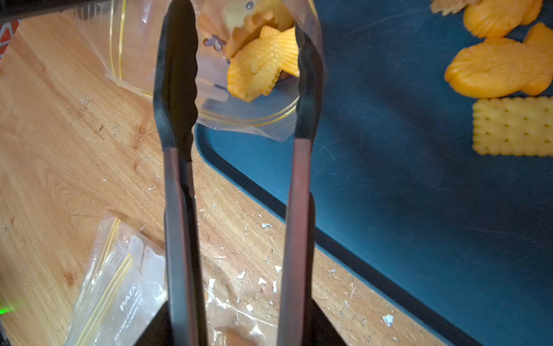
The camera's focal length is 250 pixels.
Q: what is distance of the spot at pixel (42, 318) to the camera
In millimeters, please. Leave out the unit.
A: 247
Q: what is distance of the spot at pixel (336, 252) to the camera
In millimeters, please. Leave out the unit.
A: 188
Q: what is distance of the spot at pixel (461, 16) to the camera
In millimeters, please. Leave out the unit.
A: 196
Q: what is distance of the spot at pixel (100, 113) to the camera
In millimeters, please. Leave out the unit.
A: 270
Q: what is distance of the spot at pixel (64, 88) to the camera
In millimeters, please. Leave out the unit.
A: 290
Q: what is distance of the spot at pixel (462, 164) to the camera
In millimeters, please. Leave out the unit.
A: 184
